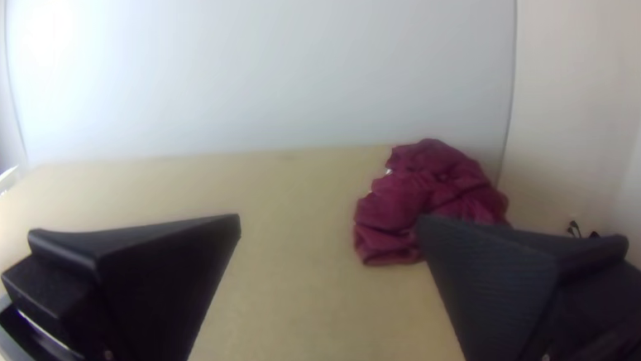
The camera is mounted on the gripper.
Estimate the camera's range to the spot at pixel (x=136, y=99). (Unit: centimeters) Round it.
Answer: 64 cm
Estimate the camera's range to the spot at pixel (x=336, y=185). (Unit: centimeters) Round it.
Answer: 45 cm
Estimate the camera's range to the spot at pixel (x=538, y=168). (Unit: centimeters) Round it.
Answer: 76 cm
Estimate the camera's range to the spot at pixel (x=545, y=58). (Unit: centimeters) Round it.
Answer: 57 cm
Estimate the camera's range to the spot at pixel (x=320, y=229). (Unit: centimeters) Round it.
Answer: 36 cm
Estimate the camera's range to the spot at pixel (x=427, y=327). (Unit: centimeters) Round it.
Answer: 22 cm
